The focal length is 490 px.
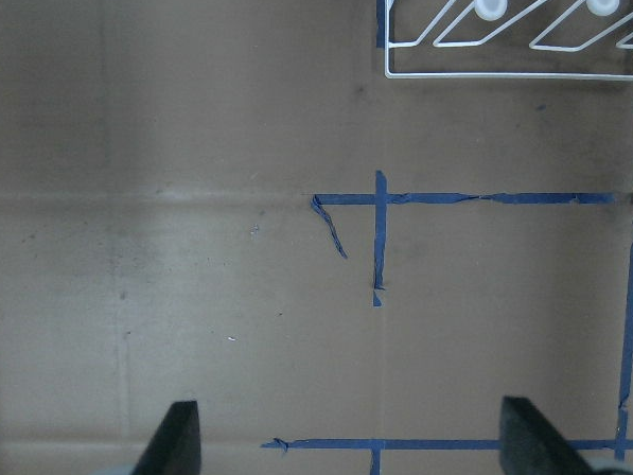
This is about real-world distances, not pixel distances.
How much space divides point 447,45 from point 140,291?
1.192ft

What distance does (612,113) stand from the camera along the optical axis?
1.473 feet

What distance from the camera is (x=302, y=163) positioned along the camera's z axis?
45.6cm

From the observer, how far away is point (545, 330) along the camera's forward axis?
1.553 feet

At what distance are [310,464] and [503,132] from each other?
1.212 feet

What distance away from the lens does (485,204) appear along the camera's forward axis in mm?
459

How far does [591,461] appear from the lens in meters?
0.488

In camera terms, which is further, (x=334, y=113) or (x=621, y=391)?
(x=621, y=391)

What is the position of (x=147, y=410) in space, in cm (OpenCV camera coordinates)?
(-16.6, 17.1, 48.6)

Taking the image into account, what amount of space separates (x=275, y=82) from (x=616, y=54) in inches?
12.13

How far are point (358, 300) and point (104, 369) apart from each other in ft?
0.844

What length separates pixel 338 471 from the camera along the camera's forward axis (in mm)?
492

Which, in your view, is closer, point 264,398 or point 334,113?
point 334,113

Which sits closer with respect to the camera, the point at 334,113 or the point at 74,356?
the point at 334,113

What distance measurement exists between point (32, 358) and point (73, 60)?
28.8 cm

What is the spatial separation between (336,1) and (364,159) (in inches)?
5.60

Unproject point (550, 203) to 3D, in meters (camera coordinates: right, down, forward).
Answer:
(0.217, -0.032, 0.459)

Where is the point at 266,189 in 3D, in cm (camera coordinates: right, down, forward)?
(-4.6, -4.5, 45.9)

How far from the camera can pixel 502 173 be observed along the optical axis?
1.496ft

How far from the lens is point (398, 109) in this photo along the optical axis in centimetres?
44.9

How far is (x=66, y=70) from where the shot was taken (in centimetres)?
44.7
